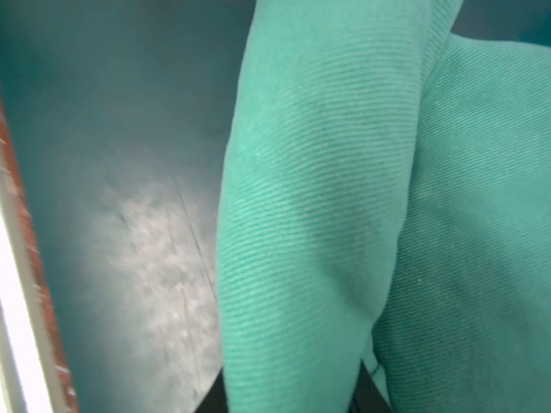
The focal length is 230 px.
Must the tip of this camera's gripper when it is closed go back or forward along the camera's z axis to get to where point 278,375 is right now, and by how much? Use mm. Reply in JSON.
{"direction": "back", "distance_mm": 36}

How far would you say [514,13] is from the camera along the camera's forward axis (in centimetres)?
15.8

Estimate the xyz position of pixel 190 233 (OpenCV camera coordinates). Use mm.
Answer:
(-49, 14, 138)

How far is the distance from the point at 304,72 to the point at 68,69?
0.17m

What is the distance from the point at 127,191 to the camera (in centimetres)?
14.1

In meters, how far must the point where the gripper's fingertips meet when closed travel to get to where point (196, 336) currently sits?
0.06

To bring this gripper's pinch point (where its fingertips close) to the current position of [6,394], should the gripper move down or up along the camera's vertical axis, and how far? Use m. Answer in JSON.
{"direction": "down", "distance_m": 0.042}

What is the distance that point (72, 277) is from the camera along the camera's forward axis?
0.14m

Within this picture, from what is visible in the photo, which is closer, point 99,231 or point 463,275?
point 463,275

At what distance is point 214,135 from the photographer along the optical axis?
0.481ft

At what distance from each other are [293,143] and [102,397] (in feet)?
0.52

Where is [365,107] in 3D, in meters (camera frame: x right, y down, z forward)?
(0.027, -0.028, 0.068)

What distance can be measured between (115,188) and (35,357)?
3.64 inches

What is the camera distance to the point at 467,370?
0.09 meters

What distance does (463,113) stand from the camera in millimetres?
103

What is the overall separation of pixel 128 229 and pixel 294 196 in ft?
0.38

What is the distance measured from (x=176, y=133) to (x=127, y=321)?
0.346 ft

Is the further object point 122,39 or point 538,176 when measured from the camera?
point 122,39

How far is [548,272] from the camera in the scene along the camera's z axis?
9.6 cm

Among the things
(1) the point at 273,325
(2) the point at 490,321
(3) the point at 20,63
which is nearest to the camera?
(1) the point at 273,325

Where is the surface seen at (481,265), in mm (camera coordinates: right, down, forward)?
(88, 23, 97)

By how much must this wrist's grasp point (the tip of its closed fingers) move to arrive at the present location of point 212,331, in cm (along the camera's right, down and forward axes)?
(-3.7, 1.5, 3.4)

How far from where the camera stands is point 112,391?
126mm

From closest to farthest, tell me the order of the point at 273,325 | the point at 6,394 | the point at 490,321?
the point at 273,325 → the point at 490,321 → the point at 6,394

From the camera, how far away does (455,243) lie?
0.10 m

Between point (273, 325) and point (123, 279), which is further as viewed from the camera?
point (123, 279)

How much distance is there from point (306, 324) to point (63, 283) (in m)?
0.15
